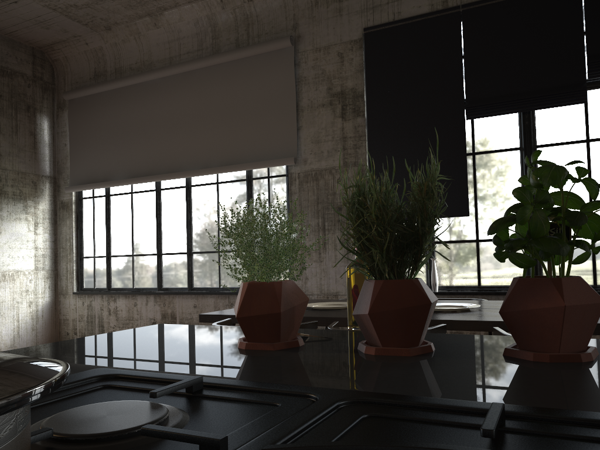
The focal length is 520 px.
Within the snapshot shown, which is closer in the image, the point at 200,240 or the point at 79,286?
the point at 200,240

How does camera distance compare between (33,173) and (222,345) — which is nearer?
(222,345)

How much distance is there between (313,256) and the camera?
6983mm

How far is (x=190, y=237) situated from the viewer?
803cm

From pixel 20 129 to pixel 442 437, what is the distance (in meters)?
9.76

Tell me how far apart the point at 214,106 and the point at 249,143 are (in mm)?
878

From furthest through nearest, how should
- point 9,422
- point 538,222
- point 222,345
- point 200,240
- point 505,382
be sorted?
1. point 200,240
2. point 222,345
3. point 538,222
4. point 505,382
5. point 9,422

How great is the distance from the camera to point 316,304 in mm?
4760

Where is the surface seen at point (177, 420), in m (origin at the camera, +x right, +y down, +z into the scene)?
(-0.12, 0.17, 0.49)

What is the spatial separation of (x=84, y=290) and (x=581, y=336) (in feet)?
30.4

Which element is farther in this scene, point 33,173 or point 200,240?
point 33,173

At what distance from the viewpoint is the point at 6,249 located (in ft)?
27.5

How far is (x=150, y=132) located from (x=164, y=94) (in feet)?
2.10

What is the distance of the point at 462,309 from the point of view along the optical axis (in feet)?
13.0

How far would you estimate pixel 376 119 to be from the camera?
6645 millimetres

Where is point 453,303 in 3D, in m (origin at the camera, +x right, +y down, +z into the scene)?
(1.30, 0.52, 4.38)

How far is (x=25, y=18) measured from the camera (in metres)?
7.97

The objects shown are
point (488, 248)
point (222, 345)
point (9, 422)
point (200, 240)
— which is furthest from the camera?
point (200, 240)

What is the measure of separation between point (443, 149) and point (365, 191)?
18.9 ft

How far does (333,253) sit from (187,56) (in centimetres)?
390

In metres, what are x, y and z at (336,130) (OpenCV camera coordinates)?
(0.48, -1.47, 6.87)

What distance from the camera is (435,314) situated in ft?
12.3

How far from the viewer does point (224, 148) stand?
7.63 m
